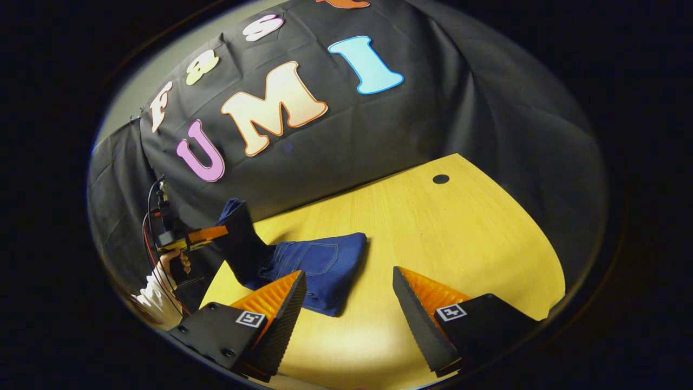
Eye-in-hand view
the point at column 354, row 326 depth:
25.7 centimetres
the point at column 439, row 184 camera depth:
48.5 centimetres
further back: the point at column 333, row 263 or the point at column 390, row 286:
The point at column 333, row 263
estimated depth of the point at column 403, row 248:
37.5 centimetres
